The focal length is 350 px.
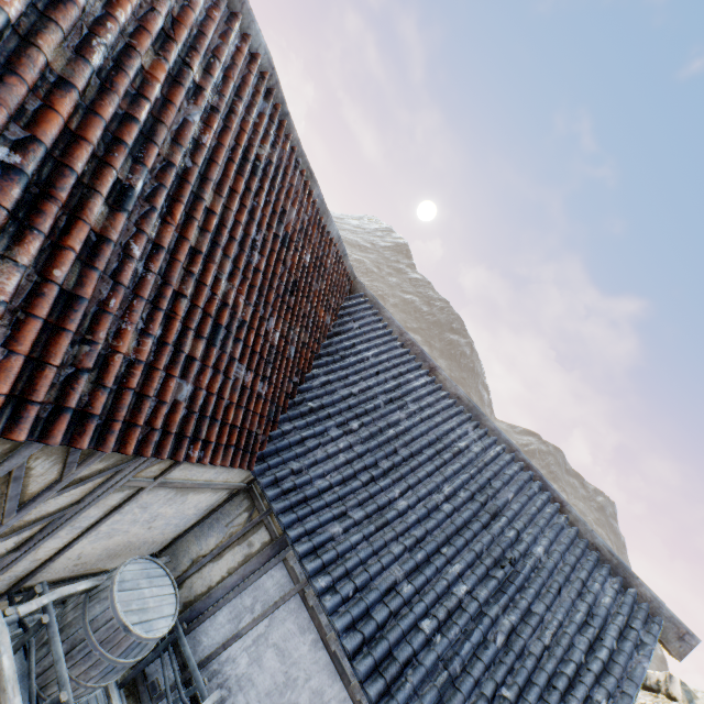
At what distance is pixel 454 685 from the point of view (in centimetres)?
354

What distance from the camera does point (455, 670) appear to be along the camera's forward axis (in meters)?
3.61

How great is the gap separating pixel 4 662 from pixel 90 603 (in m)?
0.98

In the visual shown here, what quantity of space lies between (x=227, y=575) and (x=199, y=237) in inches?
175

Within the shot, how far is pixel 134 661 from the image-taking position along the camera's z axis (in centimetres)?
379

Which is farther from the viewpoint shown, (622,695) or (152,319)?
(622,695)

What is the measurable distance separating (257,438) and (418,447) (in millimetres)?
2448

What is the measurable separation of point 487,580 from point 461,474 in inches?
54.0

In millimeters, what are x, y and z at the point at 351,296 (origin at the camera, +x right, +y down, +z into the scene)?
(-12, -1186, 7516)

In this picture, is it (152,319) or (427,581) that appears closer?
(152,319)

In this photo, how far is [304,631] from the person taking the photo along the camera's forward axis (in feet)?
14.3

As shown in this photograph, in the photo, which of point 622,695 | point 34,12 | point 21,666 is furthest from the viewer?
point 622,695

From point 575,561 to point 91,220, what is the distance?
665cm

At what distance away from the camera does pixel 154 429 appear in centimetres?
282

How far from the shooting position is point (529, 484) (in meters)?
5.60

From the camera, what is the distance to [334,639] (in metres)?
4.16

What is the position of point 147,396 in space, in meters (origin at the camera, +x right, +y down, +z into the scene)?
(-1.58, 0.35, 2.73)

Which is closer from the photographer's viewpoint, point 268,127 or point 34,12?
point 34,12

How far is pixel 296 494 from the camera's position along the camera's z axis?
170 inches

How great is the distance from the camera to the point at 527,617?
4.24 meters

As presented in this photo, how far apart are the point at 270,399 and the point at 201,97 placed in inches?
127

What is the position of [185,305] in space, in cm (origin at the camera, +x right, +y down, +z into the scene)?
(-144, -40, 304)

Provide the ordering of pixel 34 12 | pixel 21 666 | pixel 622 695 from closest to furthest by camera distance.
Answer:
pixel 34 12 < pixel 21 666 < pixel 622 695
